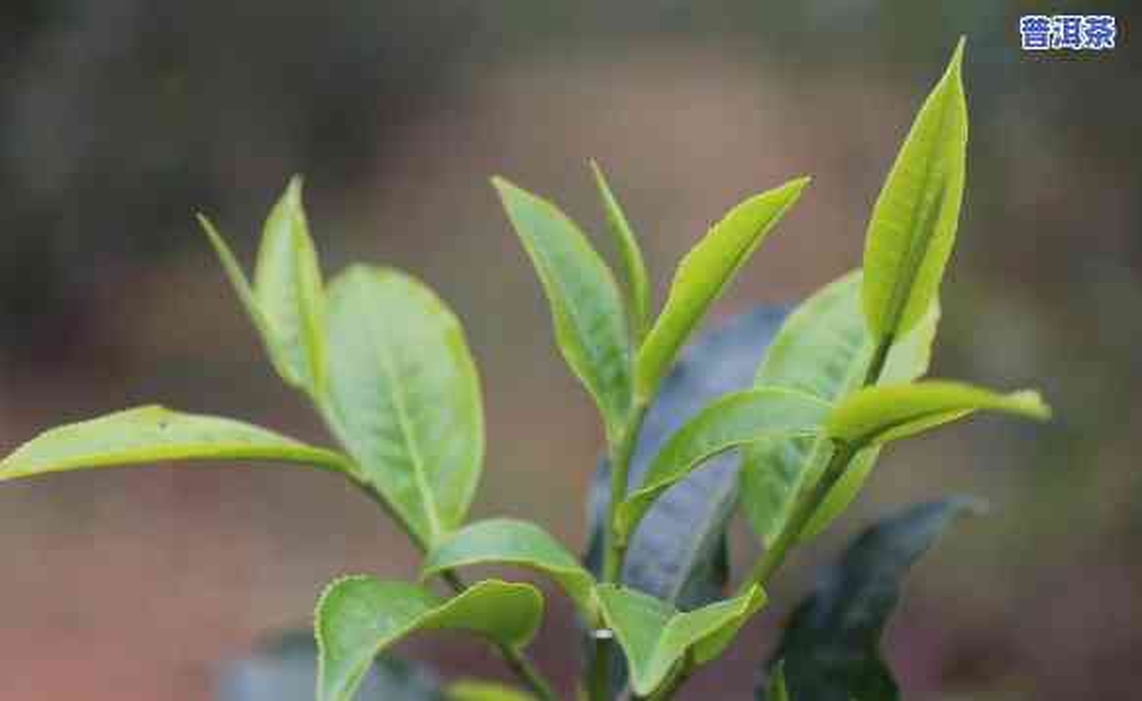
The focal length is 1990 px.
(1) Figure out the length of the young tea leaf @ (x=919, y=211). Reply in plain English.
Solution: The true length of the young tea leaf @ (x=919, y=211), not its pixel size, is 4.4 cm.
